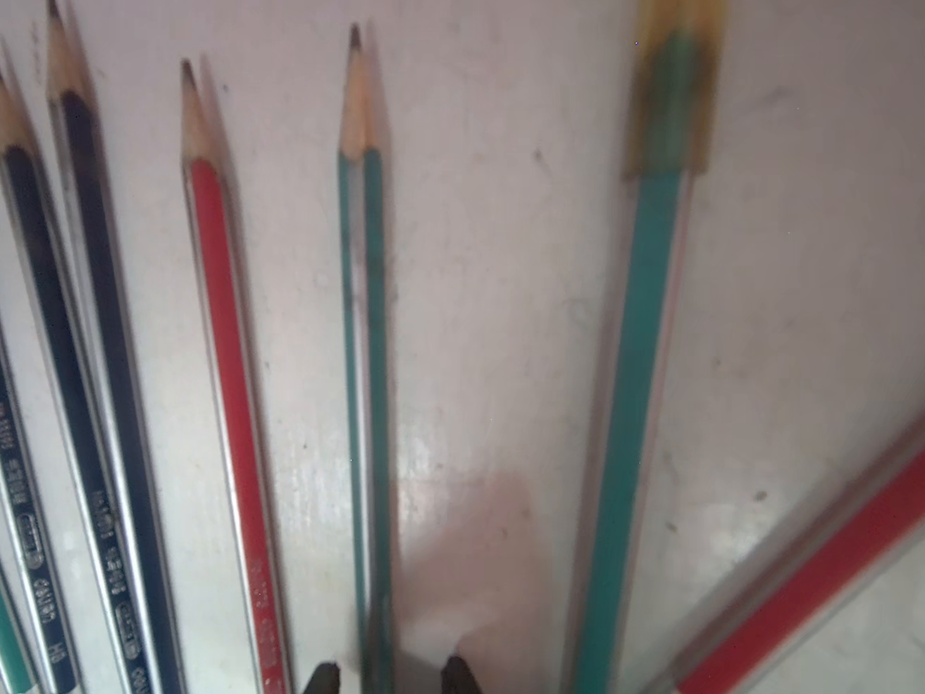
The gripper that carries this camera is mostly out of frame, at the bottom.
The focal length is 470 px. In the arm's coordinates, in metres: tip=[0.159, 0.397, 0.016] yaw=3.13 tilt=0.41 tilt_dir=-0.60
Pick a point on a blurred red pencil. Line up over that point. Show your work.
Blurred red pencil: at (883, 521)
Where the gripper would land: (404, 673)
Error right in the image ≈ 0.069 m
Error up in the image ≈ 0.044 m
Image right, in the arm's axes = (cos(yaw), sin(yaw)) = (cos(3.13), sin(3.13)) = (-1.000, 0.012)
Image up, in the arm's axes = (-sin(yaw), cos(yaw)) = (-0.012, -1.000)
Move = error right × image right + error up × image up = 0.069 × (-1.000, 0.012) + 0.044 × (-0.012, -1.000) = (-0.070, -0.043) m
Target = tip + move = (0.159, 0.397) + (-0.070, -0.043) = (0.089, 0.354) m
Length of the move = √((-0.070)² + (-0.043)²) = 0.082 m
Lined up before moving (within 0.02 m)? 0.082 ≥ 0.02, so no
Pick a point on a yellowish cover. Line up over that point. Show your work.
Yellowish cover: at (673, 106)
Where the gripper would land: (404, 673)
Error right in the image ≈ 0.037 m
Error up in the image ≈ 0.094 m
Image right, in the arm's axes = (cos(yaw), sin(yaw)) = (cos(3.13), sin(3.13)) = (-1.000, 0.012)
Image up, in the arm's axes = (-sin(yaw), cos(yaw)) = (-0.012, -1.000)
Move = error right × image right + error up × image up = 0.037 × (-1.000, 0.012) + 0.094 × (-0.012, -1.000) = (-0.038, -0.094) m
Target = tip + move = (0.159, 0.397) + (-0.038, -0.094) = (0.121, 0.303) m
Length of the move = √((-0.038)² + (-0.094)²) = 0.101 m
Lined up before moving (within 0.02 m)? 0.101 ≥ 0.02, so no
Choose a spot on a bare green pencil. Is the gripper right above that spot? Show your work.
Bare green pencil: at (371, 360)
Where the gripper would land: (404, 673)
Error right in the image ≈ -0.007 m
Error up in the image ≈ 0.061 m
Image right, in the arm's axes = (cos(yaw), sin(yaw)) = (cos(3.13), sin(3.13)) = (-1.000, 0.012)
Image up, in the arm's axes = (-sin(yaw), cos(yaw)) = (-0.012, -1.000)
Move = error right × image right + error up × image up = -0.007 × (-1.000, 0.012) + 0.061 × (-0.012, -1.000) = (0.006, -0.061) m
Target = tip + move = (0.159, 0.397) + (0.006, -0.061) = (0.165, 0.336) m
Length of the move = √(0.006² + (-0.061)²) = 0.061 m
Lined up (within 0.02 m)? 0.061 ≥ 0.02, so no
